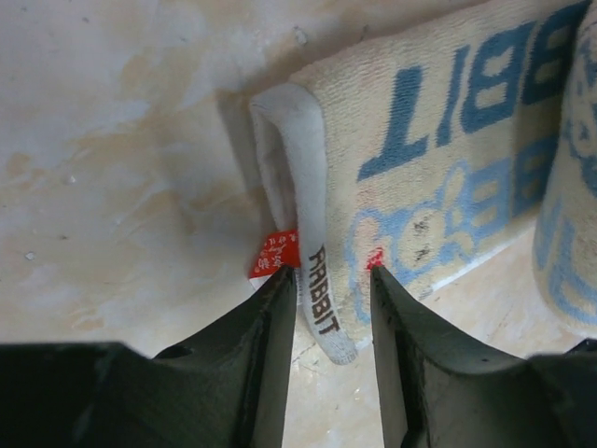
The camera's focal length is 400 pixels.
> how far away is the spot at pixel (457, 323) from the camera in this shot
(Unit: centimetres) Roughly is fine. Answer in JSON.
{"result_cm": 24}
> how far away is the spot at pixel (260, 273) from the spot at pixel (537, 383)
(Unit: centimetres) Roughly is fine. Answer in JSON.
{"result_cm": 13}
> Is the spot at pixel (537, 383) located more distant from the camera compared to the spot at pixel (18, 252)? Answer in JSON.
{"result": false}
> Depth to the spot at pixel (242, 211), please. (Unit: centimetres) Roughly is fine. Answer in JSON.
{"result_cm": 14}
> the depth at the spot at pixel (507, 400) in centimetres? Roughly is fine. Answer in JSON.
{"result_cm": 4}
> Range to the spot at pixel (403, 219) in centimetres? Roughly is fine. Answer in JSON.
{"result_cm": 17}
